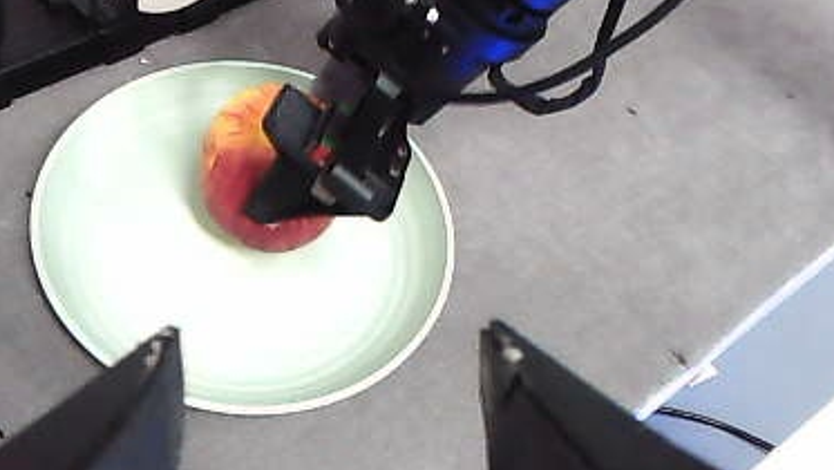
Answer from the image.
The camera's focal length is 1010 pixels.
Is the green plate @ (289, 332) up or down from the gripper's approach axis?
down
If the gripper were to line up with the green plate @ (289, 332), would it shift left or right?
left
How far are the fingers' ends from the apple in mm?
322
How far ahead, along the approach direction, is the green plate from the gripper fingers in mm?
303
